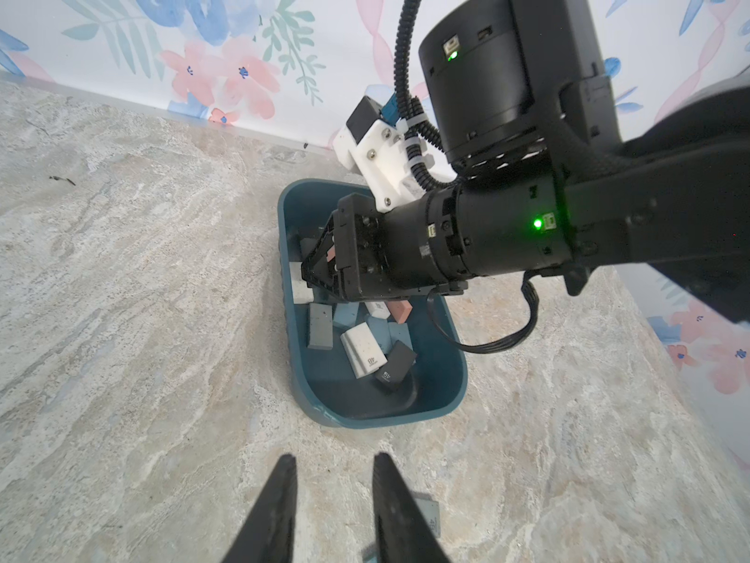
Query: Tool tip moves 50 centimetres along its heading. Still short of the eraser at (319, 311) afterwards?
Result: No
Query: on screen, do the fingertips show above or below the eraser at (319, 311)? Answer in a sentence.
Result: The fingertips appear below the eraser at (319, 311) in the picture.
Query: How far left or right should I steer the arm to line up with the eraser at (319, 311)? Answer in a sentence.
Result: The lateral move that lines the hand up with the eraser at (319, 311) is 0.017 metres to the left.
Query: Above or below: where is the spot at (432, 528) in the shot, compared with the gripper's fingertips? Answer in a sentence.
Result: In the shot, the spot at (432, 528) is below the gripper's fingertips.
